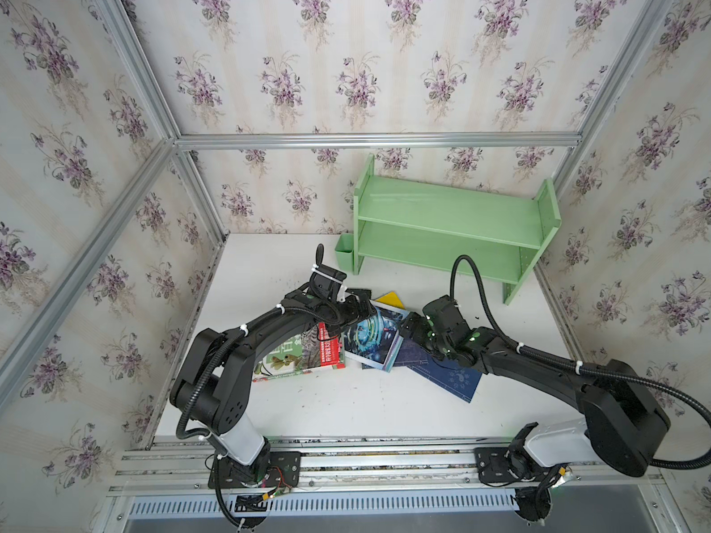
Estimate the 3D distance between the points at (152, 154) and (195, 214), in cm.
26.8
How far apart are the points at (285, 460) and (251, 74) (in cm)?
99.1
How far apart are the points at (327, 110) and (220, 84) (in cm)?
30.0
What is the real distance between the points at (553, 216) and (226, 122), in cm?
95.6
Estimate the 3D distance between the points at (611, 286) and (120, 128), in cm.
132.6
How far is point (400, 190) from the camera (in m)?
1.004
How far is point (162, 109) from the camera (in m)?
0.877
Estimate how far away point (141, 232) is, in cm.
85.3
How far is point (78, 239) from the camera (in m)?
0.664
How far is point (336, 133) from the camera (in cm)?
101.9
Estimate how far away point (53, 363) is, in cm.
60.6
